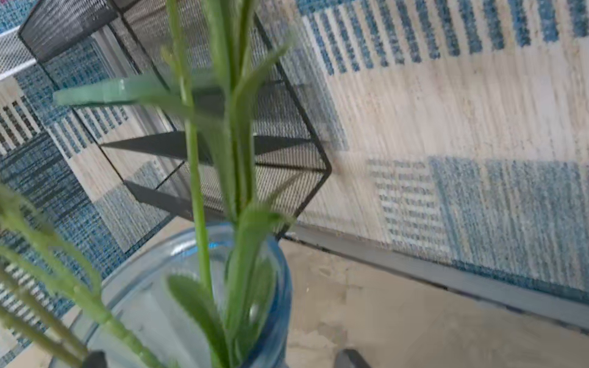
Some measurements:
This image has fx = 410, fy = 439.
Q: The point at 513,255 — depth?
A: 405 mm
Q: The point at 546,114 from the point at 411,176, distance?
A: 132 mm
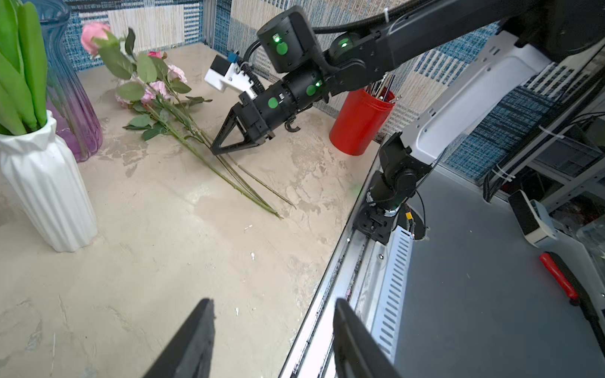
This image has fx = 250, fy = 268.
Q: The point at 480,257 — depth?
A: 578 mm
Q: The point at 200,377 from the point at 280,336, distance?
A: 308 mm
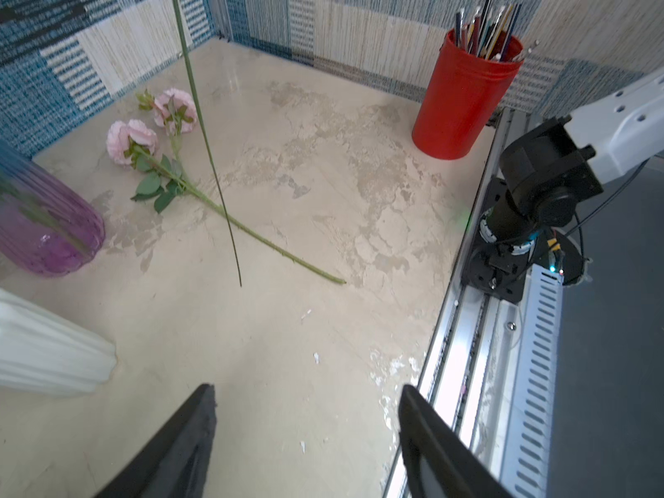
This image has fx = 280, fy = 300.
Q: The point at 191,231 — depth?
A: 402 mm
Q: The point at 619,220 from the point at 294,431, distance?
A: 547 mm
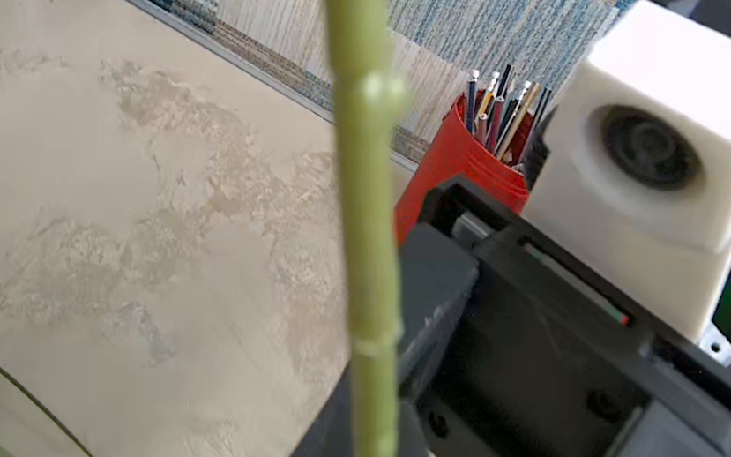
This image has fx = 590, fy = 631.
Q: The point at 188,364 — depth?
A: 469 mm
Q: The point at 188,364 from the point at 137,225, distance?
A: 125 mm
